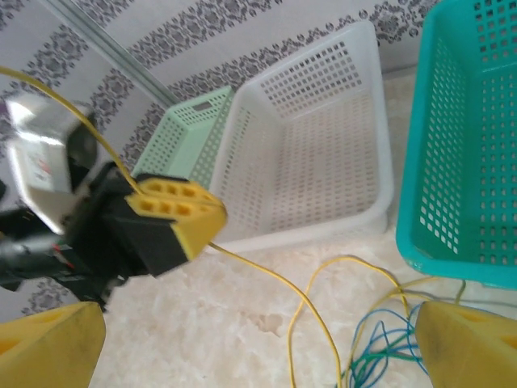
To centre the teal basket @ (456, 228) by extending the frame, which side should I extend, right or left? Right
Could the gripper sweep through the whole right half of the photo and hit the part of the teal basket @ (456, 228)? Yes
